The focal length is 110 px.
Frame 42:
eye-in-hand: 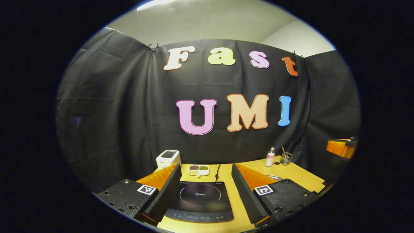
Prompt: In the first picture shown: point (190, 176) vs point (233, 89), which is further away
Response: point (233, 89)

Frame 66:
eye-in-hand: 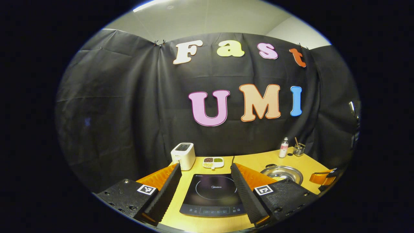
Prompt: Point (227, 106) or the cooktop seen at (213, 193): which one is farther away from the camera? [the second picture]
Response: point (227, 106)

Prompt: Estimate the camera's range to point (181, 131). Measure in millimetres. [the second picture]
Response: 787

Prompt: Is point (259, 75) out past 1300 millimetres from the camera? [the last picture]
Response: No

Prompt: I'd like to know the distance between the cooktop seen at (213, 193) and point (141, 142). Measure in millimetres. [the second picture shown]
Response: 598

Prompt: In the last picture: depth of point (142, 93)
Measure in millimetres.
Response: 646

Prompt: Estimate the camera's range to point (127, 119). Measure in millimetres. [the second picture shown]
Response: 513

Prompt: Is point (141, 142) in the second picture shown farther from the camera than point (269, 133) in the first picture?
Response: No

